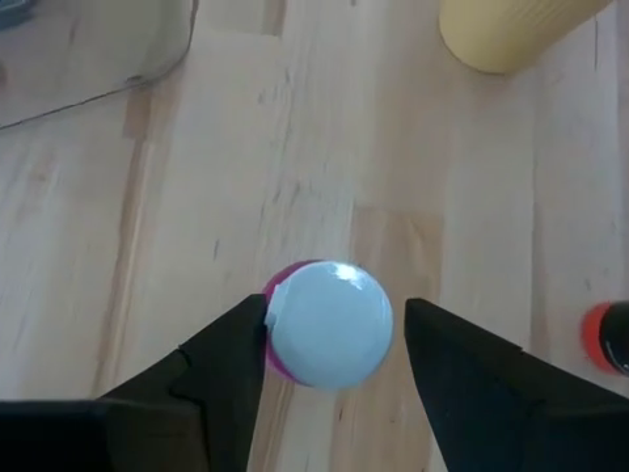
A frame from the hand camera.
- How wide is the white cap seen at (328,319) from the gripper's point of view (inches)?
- Probably around 1.1 in.
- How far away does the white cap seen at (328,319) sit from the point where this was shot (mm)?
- Somewhere near 93 mm.
